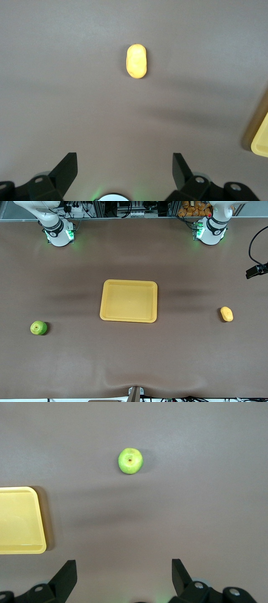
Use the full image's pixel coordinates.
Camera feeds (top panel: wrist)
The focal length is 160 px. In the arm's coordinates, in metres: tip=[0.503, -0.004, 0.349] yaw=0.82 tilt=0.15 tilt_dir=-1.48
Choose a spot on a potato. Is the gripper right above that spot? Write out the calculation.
Potato: at (137, 61)
Where the gripper would land: (143, 100)
Gap right in the picture ≈ -0.010 m
Gap up in the picture ≈ 0.114 m
Picture right, in the arm's axes = (cos(yaw), sin(yaw)) = (cos(0.82), sin(0.82)) = (0.682, 0.731)
Picture up, in the arm's axes = (-sin(yaw), cos(yaw)) = (-0.731, 0.682)
Move = gap right · picture right + gap up · picture up = -0.010 · (0.682, 0.731) + 0.114 · (-0.731, 0.682) = (-0.090, 0.070) m
Goal = tip + move = (0.503, -0.004) + (-0.090, 0.070) = (0.413, 0.066) m
Length of the move = √((-0.090)² + 0.070²) = 0.114 m
Lined up (within 0.02 m)? 0.114 ≥ 0.02, so no
